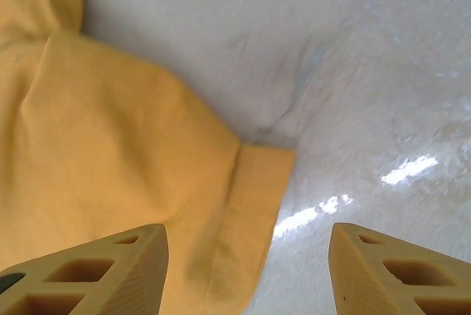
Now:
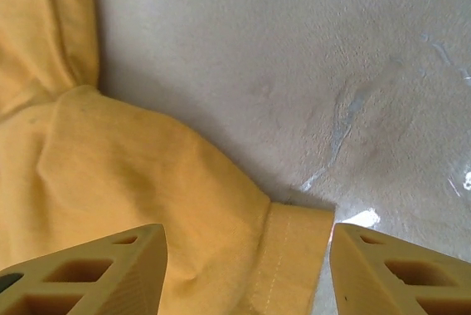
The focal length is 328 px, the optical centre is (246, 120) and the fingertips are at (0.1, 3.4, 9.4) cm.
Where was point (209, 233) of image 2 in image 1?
[185, 173]
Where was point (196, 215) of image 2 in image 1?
[175, 154]
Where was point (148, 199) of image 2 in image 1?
[130, 140]
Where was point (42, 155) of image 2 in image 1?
[29, 90]
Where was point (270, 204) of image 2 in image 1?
[241, 146]
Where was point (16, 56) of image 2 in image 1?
out of view
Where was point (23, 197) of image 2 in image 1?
out of view
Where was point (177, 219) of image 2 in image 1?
[156, 158]
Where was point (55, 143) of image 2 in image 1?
[41, 80]
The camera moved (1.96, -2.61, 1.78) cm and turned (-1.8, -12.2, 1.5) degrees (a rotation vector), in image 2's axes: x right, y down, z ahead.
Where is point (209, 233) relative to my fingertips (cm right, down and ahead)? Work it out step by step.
In image 1: (185, 173)
Lens distortion: small
Corrected for the turn = (185, 173) rotated by (1.8, 12.2, -1.5) degrees = (257, 162)
Shift in y = 162 - 233 = -71 px
Pixels from centre = 162 - 120 = 42 px
Depth = (focal length × move down - pixels from centre × move ahead) / shift = (328 × (-2.61) - 42 × 1.78) / (-71) = (-856.08 - 74.76) / (-71) = -930.84 / (-71) = 13.1 cm
Right of the camera = (x - centre x) × depth / focal length = (209 - 246) × 13.1 / 328 = -1.5 cm
Down from the camera = (y - centre y) × depth / focal length = (233 - 120) × 13.1 / 328 = 4.5 cm
From the fingertips = (right, down, depth) - fingertips = (-1.5, 4.5, 13.1) - (0.1, 3.4, 9.4) = (-1.6, 1.1, 3.7) cm
Would closing now pinch that exact spot? no
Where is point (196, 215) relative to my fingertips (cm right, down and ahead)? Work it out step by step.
In image 1: (175, 154)
Lens distortion: small
Corrected for the turn = (175, 154) rotated by (1.8, 12.2, -1.5) degrees = (247, 144)
Shift in y = 144 - 215 = -71 px
Pixels from centre = 144 - 120 = 24 px
Depth = (focal length × move down - pixels from centre × move ahead) / shift = (328 × (-2.61) - 24 × 1.78) / (-71) = (-856.08 - 42.72) / (-71) = -898.8 / (-71) = 12.7 cm
Right of the camera = (x - centre x) × depth / focal length = (196 - 246) × 12.7 / 328 = -1.9 cm
Down from the camera = (y - centre y) × depth / focal length = (215 - 120) × 12.7 / 328 = 3.7 cm
From the fingertips = (right, down, depth) - fingertips = (-1.9, 3.7, 12.7) - (0.1, 3.4, 9.4) = (-2.0, 0.3, 3.3) cm
Would closing now pinch that exact spot? no
